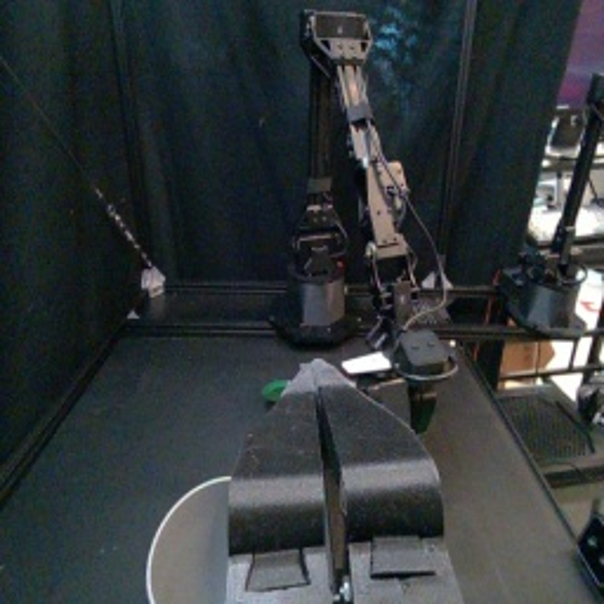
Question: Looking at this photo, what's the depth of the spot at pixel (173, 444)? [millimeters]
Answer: 622 mm

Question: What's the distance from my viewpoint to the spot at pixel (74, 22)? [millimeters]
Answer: 754 mm

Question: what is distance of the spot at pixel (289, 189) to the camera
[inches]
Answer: 40.4 in

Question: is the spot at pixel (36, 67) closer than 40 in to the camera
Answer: yes

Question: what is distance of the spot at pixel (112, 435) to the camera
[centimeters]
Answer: 64.3 cm

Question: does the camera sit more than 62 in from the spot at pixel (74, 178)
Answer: no

